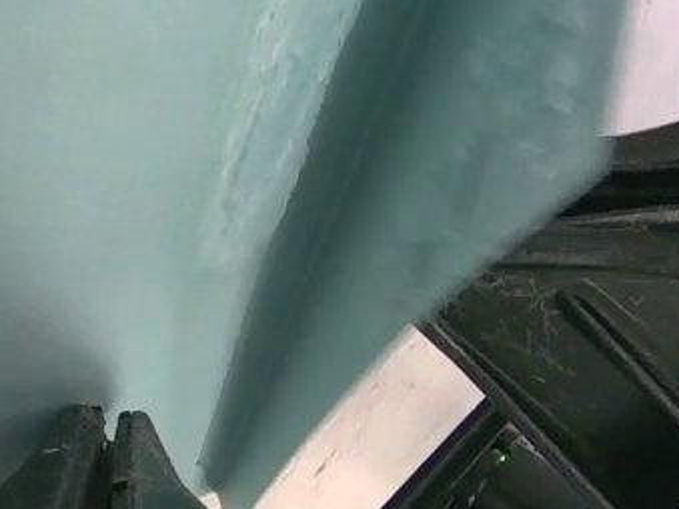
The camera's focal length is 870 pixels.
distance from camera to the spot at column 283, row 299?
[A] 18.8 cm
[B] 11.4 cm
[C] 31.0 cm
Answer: [A] 18.8 cm
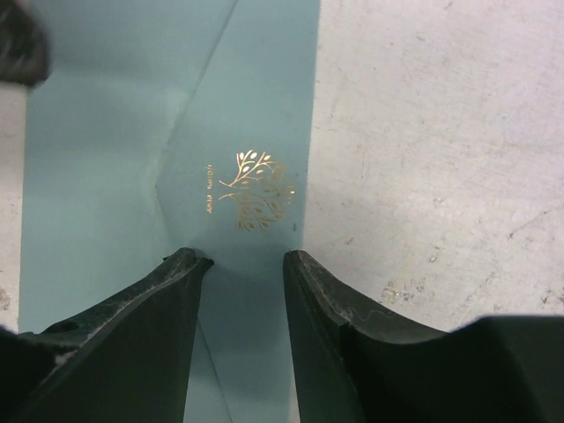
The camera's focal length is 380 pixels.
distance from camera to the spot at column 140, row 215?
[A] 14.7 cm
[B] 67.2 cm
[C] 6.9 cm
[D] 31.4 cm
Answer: [A] 14.7 cm
